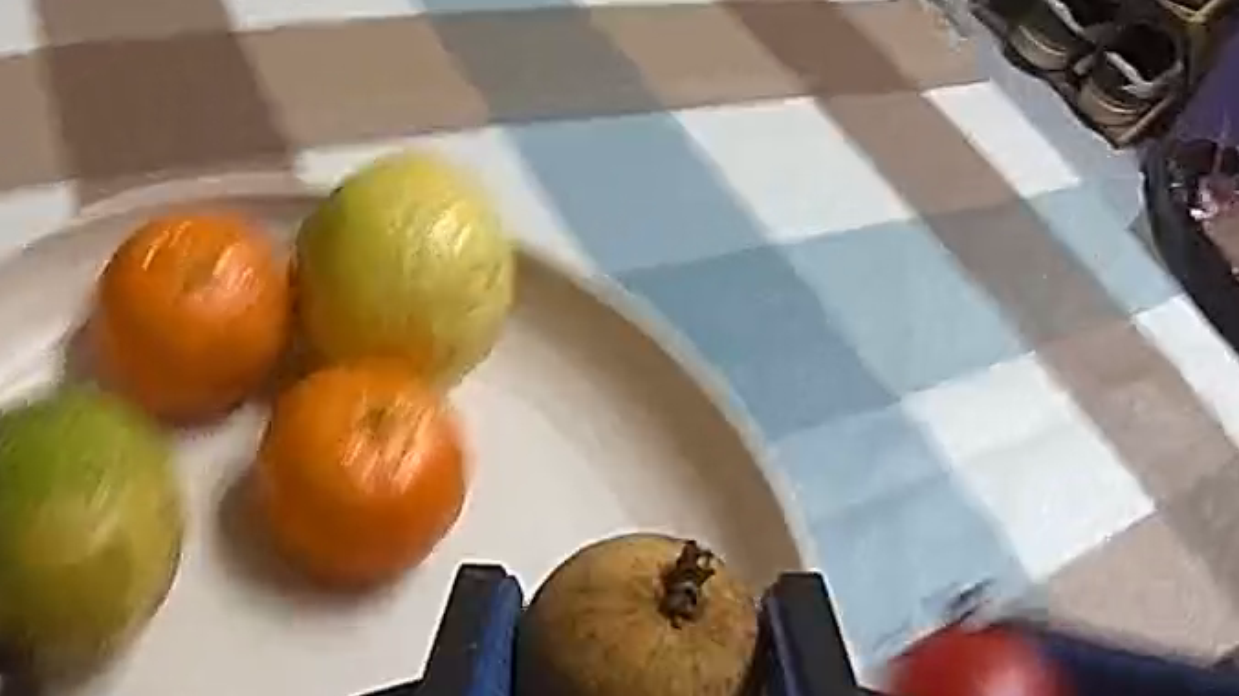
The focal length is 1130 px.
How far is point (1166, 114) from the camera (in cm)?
148.7
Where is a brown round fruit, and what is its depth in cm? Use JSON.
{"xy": [642, 665], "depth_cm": 11.0}
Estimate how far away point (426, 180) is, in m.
0.236
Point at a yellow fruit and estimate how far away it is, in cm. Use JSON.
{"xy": [404, 266], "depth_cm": 22.4}
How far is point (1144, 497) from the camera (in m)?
0.320
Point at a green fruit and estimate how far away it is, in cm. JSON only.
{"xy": [61, 510], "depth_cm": 15.7}
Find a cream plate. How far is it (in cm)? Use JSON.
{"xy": [633, 354], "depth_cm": 26.1}
